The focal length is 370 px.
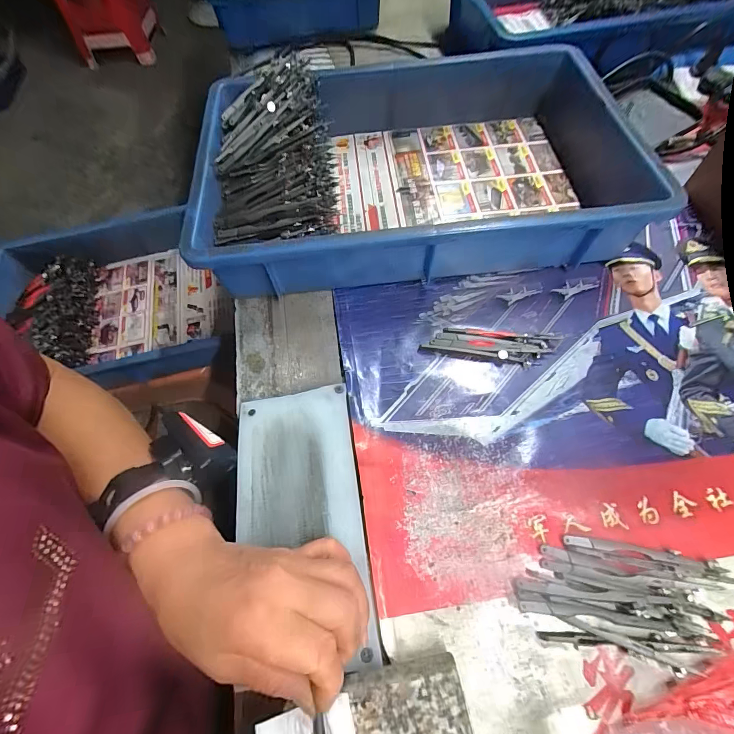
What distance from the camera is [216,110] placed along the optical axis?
436mm

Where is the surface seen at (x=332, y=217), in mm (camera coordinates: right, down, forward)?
(-34, -145, 361)

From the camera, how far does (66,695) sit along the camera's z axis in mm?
192

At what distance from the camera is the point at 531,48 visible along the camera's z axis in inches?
16.79

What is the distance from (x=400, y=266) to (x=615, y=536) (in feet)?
0.905

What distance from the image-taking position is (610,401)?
317mm

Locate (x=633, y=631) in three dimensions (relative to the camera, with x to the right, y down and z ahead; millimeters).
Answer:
(170, 168, 237)

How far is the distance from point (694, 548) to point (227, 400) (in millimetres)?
586

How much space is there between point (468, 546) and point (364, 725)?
121mm

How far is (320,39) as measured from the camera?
2.065 feet

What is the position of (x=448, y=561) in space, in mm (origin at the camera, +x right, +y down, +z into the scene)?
(58, 140, 267)

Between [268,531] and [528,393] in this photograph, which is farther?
[528,393]

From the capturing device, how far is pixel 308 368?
1.147 ft

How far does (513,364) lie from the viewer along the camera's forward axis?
0.336 metres

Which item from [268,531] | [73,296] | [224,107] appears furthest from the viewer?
[73,296]

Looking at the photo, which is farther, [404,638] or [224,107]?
[224,107]

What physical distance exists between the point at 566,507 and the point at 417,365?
0.529 ft

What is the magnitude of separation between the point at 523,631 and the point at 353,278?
31.1 centimetres

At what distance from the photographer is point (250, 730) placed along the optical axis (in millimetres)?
219

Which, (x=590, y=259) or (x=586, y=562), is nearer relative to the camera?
(x=586, y=562)

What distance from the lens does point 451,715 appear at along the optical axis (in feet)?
0.692

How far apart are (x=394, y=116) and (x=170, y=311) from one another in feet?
1.483

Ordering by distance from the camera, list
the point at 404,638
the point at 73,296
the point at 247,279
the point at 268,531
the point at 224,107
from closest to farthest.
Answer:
the point at 404,638 < the point at 268,531 < the point at 247,279 < the point at 224,107 < the point at 73,296
